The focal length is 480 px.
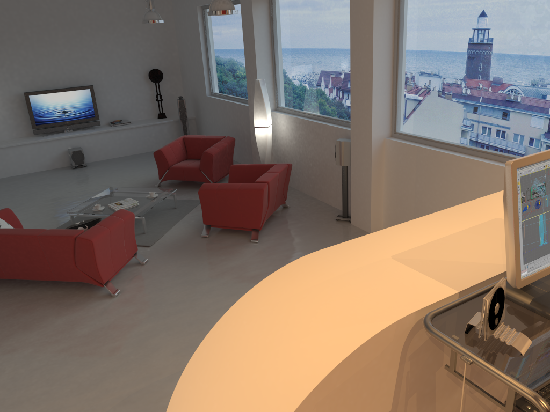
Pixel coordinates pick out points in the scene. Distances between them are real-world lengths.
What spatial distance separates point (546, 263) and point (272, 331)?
32.7 inches

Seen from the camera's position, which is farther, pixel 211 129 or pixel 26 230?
pixel 211 129

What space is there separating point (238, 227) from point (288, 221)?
2.61 feet

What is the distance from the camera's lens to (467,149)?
484 centimetres

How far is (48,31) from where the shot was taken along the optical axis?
9785mm

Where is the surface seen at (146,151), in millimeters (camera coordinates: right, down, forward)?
(-2944, -1248, 10900)

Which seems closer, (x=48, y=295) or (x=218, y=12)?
(x=48, y=295)

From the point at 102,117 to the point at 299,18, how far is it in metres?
5.81

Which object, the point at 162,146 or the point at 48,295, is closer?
the point at 48,295

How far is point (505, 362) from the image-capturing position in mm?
1183

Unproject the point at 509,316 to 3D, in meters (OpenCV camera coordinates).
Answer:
(0.67, 0.32, 1.36)

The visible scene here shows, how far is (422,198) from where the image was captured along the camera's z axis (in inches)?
212

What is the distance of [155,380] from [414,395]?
8.95ft

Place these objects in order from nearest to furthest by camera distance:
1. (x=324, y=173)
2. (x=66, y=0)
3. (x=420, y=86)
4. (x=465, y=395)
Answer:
1. (x=465, y=395)
2. (x=420, y=86)
3. (x=324, y=173)
4. (x=66, y=0)

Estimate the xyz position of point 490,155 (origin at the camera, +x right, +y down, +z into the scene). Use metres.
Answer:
(2.09, -0.49, 4.62)

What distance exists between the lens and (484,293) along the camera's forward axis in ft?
4.86

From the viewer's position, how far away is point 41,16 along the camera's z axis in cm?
965

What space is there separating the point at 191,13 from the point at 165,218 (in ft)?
17.1

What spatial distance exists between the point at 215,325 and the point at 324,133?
17.7 feet

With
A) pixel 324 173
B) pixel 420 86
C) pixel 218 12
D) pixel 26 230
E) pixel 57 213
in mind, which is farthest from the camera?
pixel 57 213

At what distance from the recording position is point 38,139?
383 inches

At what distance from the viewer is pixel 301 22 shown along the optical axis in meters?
6.87

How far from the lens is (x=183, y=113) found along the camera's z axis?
35.2 feet
